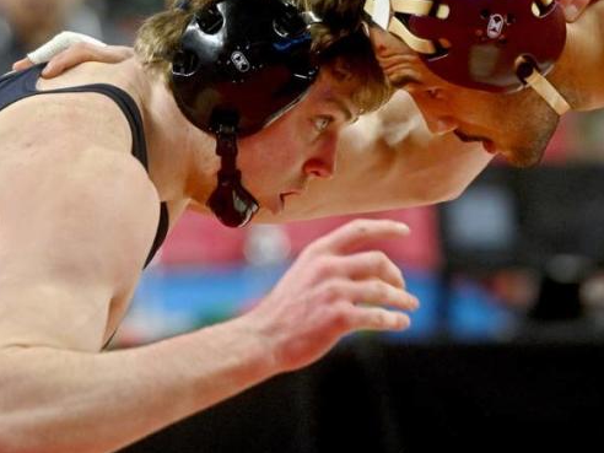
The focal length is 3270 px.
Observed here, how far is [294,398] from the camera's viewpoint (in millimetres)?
9389

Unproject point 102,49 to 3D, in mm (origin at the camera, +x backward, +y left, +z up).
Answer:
(-6433, 392, 347)

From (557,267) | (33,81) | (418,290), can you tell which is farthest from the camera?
(418,290)

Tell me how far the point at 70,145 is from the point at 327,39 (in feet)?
3.99

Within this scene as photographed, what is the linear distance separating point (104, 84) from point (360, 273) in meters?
1.13

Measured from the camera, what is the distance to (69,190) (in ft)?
17.1

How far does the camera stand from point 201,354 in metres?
5.04

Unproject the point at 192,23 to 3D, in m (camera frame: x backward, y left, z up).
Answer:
(-6.19, 0.21, 0.38)

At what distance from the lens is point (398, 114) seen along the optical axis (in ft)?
25.5

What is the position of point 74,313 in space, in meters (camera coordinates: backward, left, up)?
(-5.03, 0.35, -0.13)

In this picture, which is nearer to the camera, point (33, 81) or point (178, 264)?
point (33, 81)

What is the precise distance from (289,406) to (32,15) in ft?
10.8

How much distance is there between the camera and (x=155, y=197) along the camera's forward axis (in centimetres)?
545

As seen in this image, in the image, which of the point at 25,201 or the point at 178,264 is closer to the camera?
the point at 25,201

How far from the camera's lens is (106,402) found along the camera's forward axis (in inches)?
193

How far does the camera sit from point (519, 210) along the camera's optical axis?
12.7 meters

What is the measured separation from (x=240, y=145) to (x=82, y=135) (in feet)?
2.83

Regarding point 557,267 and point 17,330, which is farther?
point 557,267

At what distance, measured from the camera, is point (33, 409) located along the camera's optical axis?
4.85 metres

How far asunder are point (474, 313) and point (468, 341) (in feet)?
12.6

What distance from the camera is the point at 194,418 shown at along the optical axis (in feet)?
30.7

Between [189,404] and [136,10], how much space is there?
39.8 feet

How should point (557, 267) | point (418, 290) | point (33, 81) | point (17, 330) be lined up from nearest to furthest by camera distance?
point (17, 330), point (33, 81), point (557, 267), point (418, 290)
